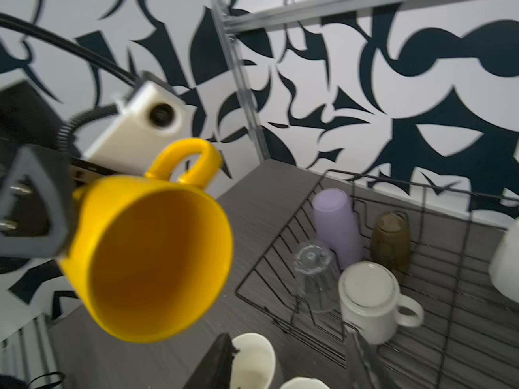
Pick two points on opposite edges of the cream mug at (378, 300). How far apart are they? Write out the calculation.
Actual size ≈ 8.5 cm
Edges: (352, 325), (398, 283)
Size in pixels = sqrt((398 - 352)^2 + (325 - 283)^2) = 62 px
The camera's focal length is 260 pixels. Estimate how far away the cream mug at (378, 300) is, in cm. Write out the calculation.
Depth = focal length * actual size / size in pixels = 260 * 8.5 / 62 = 35.6 cm
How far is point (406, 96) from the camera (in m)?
0.555
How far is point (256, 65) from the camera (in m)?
0.794
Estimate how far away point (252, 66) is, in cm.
80.9
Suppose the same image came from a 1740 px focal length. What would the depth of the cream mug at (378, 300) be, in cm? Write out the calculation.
Depth = focal length * actual size / size in pixels = 1740 * 8.5 / 62 = 238.5 cm
